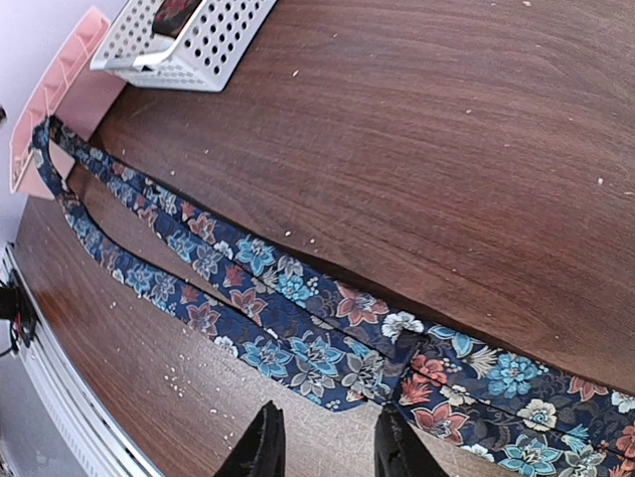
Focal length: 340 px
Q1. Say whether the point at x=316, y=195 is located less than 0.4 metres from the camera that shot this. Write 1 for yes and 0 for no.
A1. 1

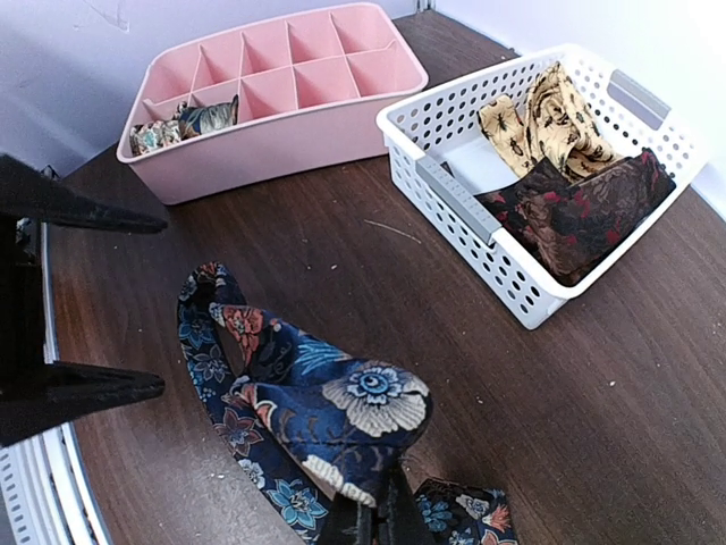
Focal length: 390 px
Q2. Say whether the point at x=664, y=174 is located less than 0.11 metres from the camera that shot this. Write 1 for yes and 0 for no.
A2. 0

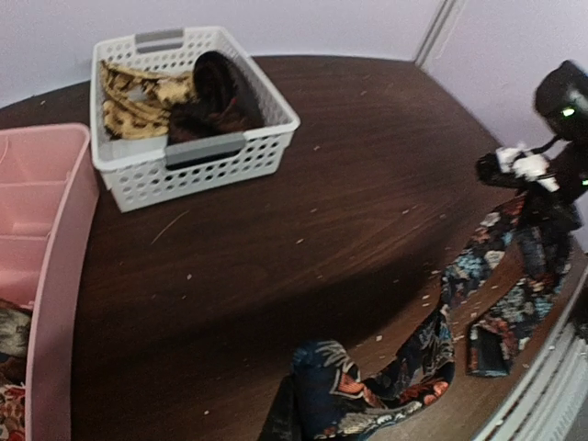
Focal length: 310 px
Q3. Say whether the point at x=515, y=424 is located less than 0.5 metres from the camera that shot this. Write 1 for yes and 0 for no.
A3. 1

